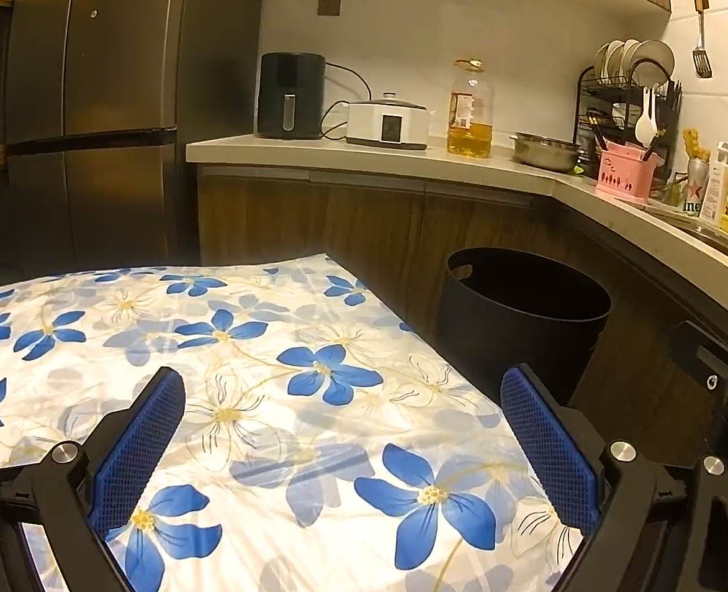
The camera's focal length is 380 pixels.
sensor-to-spot at (346, 507) distance: 24 centimetres
the spot at (120, 273) z distance from camera: 52 centimetres
depth at the spot at (80, 330): 35 centimetres
proximity winner the spot at (601, 95) vs the spot at (401, 365): The spot at (401, 365)
true distance the spot at (346, 507) to the spot at (80, 330): 35 centimetres
